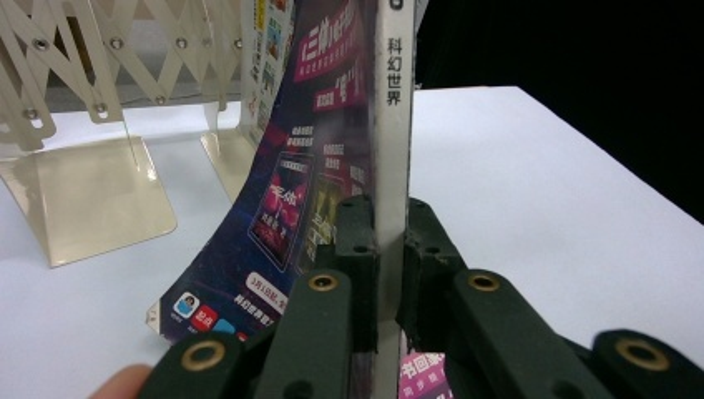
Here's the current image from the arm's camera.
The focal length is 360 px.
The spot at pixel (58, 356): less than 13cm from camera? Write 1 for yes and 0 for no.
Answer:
0
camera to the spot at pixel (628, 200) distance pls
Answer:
About 44.2cm.
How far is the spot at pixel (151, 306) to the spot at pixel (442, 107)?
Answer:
About 43.9cm.
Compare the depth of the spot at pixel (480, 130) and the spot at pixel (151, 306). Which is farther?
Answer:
The spot at pixel (480, 130).
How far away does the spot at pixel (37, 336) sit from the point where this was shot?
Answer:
About 21.2cm.
